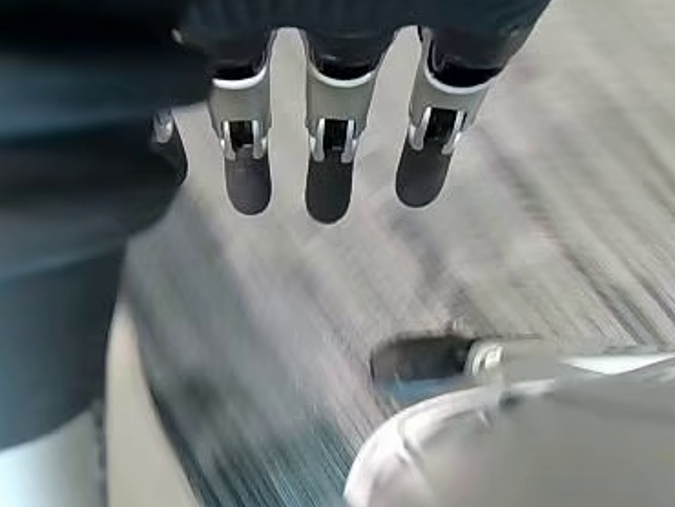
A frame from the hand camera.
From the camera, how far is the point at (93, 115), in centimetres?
5 cm or so.

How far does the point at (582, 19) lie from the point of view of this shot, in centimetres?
Looks like 63 cm.

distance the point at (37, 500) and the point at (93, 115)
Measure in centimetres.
My estimate is 5 cm.

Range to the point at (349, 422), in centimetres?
Approximately 54 cm.

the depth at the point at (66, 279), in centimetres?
It's roughly 6 cm from the lens.

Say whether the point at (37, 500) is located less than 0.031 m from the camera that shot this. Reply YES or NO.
NO

